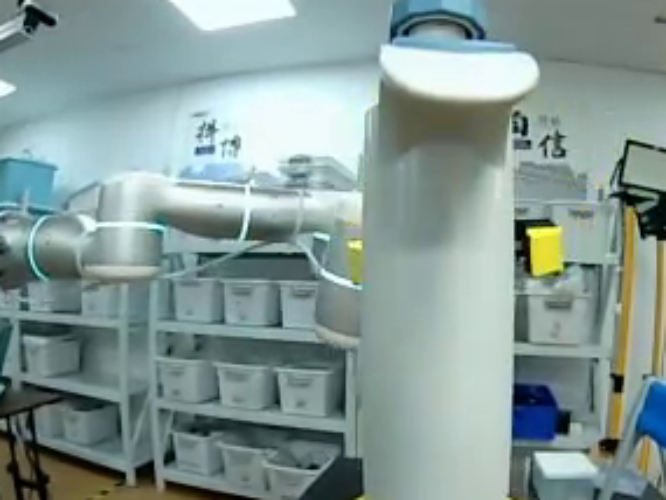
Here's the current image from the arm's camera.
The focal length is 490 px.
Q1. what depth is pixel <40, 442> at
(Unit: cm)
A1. 286.7 cm

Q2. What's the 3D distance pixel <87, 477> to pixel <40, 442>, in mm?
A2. 654 mm

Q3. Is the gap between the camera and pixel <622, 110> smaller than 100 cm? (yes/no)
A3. No

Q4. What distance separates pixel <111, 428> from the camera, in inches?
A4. 116.3 in

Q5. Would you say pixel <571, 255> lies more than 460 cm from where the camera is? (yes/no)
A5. No

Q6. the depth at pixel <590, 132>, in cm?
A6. 253.5 cm

